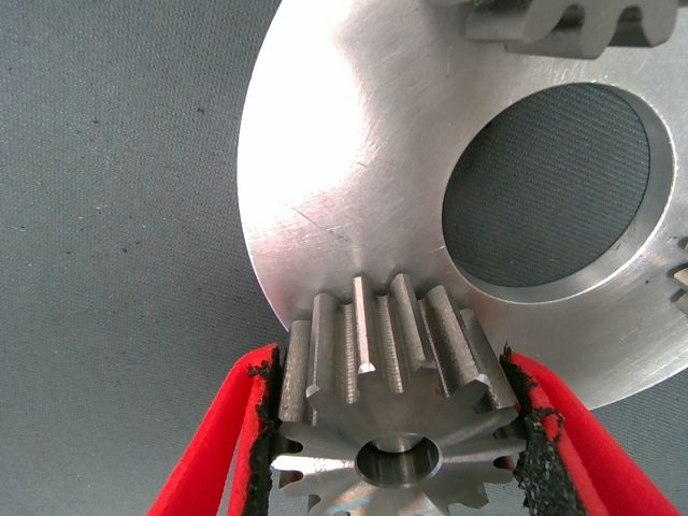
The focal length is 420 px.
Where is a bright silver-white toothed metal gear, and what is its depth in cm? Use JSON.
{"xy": [398, 405], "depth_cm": 7.3}
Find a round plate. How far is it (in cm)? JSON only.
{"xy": [371, 94], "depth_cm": 8.2}
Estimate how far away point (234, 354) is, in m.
0.120
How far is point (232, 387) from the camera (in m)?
0.078
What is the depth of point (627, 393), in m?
0.124
